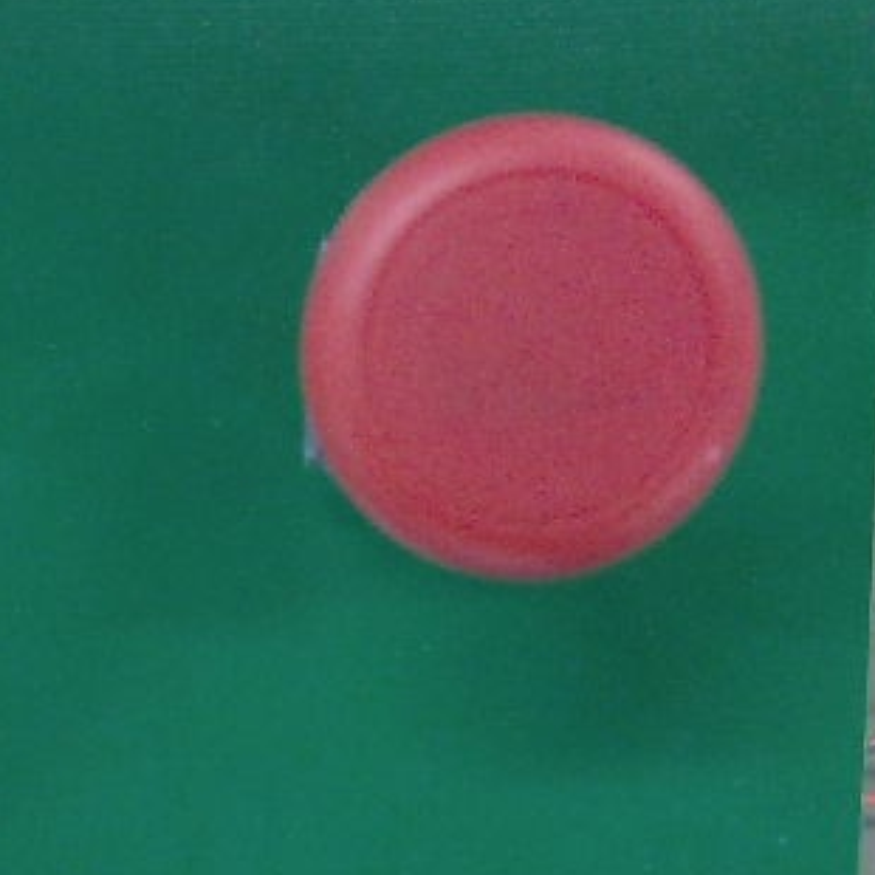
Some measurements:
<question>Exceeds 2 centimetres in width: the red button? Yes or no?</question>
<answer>Yes.</answer>
